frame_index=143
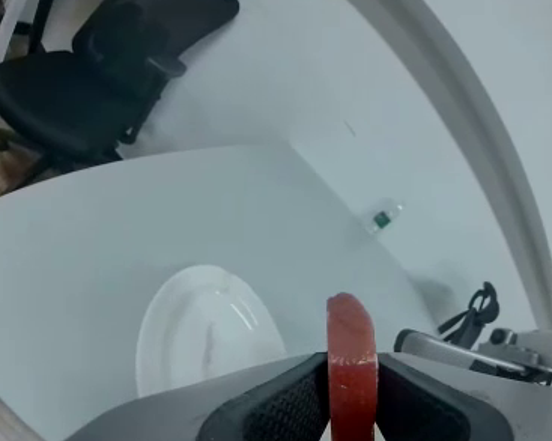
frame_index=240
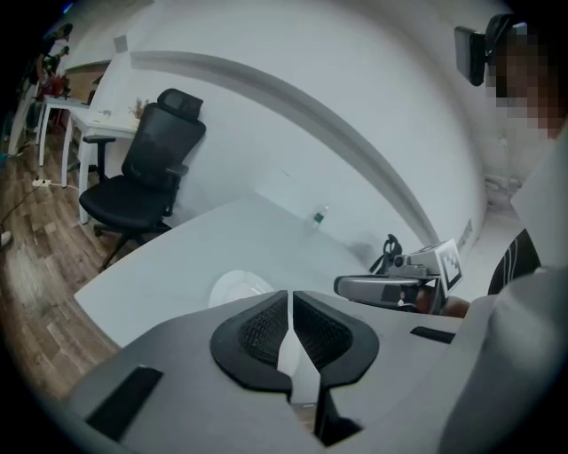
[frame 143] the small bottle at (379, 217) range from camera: 34.5 inches.
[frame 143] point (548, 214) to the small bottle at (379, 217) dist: 31.7 inches.
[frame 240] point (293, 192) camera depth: 37.4 inches.
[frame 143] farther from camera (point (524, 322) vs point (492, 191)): Point (524, 322).
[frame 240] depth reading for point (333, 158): 34.2 inches.
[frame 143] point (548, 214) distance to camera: 21.2 inches.
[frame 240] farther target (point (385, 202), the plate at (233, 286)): Point (385, 202).
